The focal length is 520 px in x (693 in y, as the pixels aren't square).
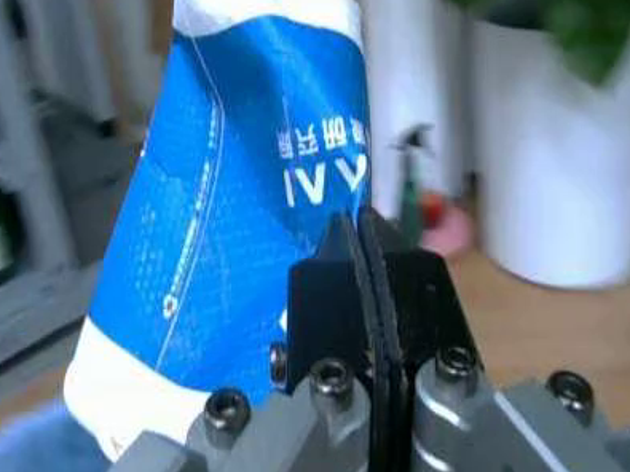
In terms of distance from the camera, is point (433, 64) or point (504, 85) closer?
point (504, 85)

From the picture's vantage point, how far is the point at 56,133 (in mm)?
2429

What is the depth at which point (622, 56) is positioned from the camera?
0.81 meters

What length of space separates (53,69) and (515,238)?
2726 mm

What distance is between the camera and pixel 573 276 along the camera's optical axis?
1074 mm

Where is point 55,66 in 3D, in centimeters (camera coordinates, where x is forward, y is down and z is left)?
(283.2, -71.6, 146.1)

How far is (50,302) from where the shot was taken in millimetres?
1135

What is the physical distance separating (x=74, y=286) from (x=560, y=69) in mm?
1074

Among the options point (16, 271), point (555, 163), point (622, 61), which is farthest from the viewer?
point (16, 271)

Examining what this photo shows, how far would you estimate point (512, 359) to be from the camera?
38.27 inches

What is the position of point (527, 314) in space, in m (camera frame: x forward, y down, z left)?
(1.066, 0.122, -0.438)

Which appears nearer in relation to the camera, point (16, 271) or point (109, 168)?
point (16, 271)

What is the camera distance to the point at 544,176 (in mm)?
1028

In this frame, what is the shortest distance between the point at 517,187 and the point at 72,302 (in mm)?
1005

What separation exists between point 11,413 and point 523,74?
1.14 metres

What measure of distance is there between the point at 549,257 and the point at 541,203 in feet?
0.30

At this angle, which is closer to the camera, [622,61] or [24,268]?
[622,61]

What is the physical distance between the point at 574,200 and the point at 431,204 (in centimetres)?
36.3

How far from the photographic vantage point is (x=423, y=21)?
4.022ft

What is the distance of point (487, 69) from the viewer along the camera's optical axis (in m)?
1.07

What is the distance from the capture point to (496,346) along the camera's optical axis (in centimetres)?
100.7

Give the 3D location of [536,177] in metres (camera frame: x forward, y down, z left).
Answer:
(1.037, -0.088, -0.446)

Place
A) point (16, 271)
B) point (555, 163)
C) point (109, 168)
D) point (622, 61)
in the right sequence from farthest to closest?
point (109, 168) > point (16, 271) > point (555, 163) > point (622, 61)
